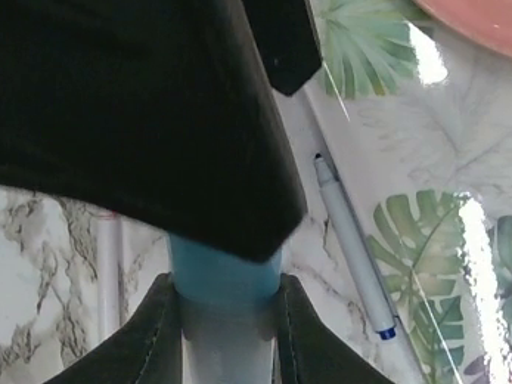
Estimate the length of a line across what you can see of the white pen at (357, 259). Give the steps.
Actual size ≈ 8.4 cm
Opposite edges: (317, 156), (389, 338)
Size in pixels = √((389 − 317)² + (338 − 156)²) = 196 px
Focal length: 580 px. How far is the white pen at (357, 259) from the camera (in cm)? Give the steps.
Depth = focal length × actual size / size in pixels = 580 × 8.4 / 196 = 24.9 cm
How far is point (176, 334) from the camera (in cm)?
11.9
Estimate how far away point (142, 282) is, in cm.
26.9
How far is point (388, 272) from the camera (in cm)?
24.7
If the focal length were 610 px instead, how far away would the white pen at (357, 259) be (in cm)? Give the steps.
Depth = focal length × actual size / size in pixels = 610 × 8.4 / 196 = 26.1 cm
